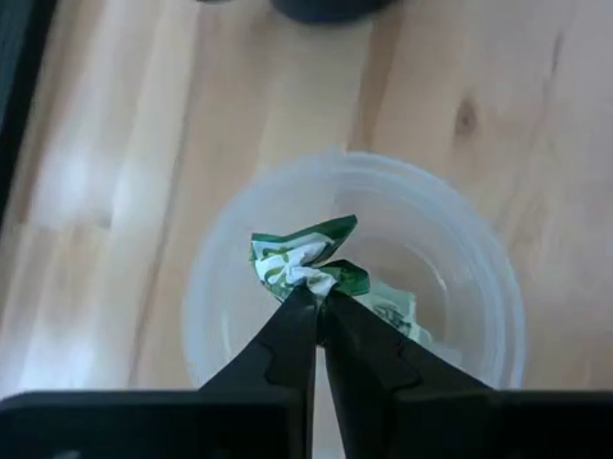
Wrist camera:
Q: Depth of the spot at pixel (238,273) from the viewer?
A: The spot at pixel (238,273) sits 15.3 centimetres from the camera.
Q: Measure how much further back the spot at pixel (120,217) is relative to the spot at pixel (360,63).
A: With the spot at pixel (360,63) set to zero depth, the spot at pixel (120,217) sits at 3.9 centimetres.
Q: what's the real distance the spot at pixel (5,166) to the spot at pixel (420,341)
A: The segment joining the spot at pixel (5,166) and the spot at pixel (420,341) has a length of 28.1 centimetres.
